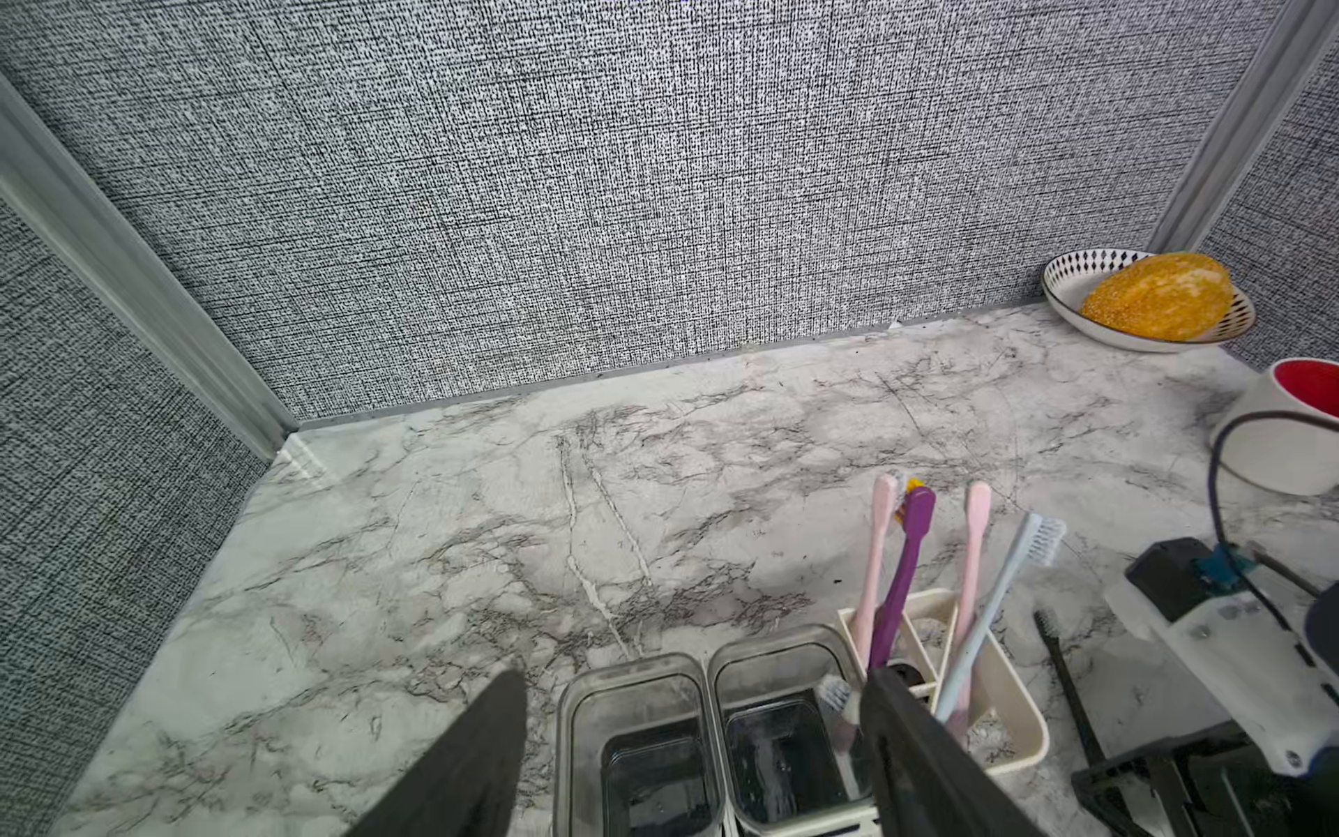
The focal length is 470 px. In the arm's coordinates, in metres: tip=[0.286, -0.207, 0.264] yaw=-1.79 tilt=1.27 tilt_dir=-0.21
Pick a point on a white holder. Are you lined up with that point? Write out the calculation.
White holder: at (1023, 723)
Spot straight below the gripper: below the picture
Gap right in the picture ≈ 0.154 m
Gap up in the picture ≈ 0.034 m
Picture right, in the arm's axes = (cos(yaw), sin(yaw)) = (cos(-1.79), sin(-1.79)) = (-0.217, -0.976)
Picture up, in the arm's axes = (-sin(yaw), cos(yaw)) = (0.976, -0.217)
Move = gap right × picture right + gap up × picture up = 0.154 × (-0.217, -0.976) + 0.034 × (0.976, -0.217) = (0.000, -0.158) m
Target = tip + move = (0.286, -0.207) + (0.000, -0.158) = (0.286, -0.365) m
Distance to move = √(0.000² + (-0.158)²) = 0.158 m
Lined up (within 0.02 m)? 0.158 ≥ 0.02, so no
